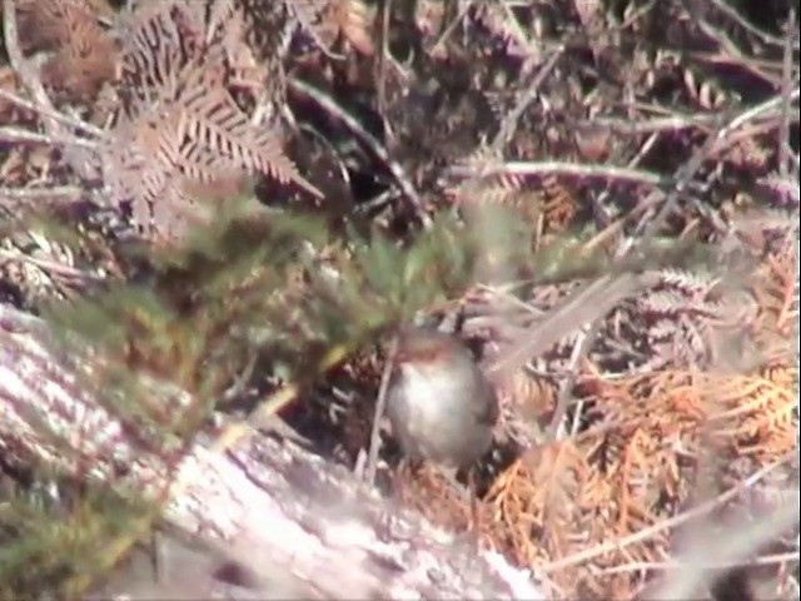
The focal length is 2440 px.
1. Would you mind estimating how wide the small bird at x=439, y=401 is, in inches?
2.6 in
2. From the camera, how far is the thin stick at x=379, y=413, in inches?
58.0 in
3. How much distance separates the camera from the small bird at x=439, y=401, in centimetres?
145.8 cm
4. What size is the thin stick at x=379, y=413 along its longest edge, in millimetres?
90 mm
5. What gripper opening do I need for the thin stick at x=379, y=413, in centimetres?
0.5 cm
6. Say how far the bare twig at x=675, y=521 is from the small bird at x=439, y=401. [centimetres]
15.8 cm
